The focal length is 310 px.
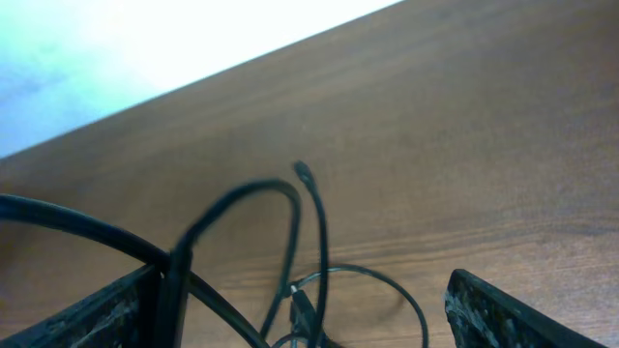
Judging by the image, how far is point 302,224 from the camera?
1.370 ft

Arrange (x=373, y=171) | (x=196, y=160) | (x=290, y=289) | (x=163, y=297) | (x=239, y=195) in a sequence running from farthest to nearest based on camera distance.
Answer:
(x=196, y=160)
(x=239, y=195)
(x=373, y=171)
(x=290, y=289)
(x=163, y=297)

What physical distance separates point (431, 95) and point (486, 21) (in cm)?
14.1

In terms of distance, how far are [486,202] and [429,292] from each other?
118 mm

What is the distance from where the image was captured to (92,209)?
58.8 cm

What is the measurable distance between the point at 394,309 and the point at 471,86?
0.30 metres

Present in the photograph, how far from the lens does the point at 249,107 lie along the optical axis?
1.795 ft

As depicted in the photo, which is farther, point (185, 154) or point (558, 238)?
point (185, 154)

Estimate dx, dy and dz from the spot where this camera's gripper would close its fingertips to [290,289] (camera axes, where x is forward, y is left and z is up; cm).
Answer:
(29.2, 2.0, -10.9)

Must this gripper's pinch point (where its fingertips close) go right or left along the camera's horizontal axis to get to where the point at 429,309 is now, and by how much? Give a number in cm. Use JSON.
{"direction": "right", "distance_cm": 12.8}

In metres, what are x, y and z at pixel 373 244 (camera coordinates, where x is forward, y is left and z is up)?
(0.373, -0.079, -0.085)

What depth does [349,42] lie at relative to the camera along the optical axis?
52.6cm

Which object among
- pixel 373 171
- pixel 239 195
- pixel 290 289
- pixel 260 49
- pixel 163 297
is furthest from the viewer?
pixel 260 49

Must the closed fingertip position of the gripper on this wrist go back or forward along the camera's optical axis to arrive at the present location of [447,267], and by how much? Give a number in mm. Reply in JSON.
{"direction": "forward", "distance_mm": 240}

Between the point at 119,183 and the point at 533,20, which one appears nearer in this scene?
the point at 533,20

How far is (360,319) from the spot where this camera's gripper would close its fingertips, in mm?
286

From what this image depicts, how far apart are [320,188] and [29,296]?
559 mm

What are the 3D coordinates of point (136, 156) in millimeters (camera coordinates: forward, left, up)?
(605, 329, 32)

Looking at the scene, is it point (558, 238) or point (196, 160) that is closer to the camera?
point (558, 238)

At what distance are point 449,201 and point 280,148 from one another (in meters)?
0.25

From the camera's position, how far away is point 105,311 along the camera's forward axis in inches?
2.71

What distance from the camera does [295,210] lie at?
0.43 m

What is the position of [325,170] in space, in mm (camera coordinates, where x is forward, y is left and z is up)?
(439, -26, 3)

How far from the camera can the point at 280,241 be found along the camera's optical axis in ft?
1.38

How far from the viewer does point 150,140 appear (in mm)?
608

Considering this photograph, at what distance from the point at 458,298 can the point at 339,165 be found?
35.0cm

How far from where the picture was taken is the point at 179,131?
588 mm
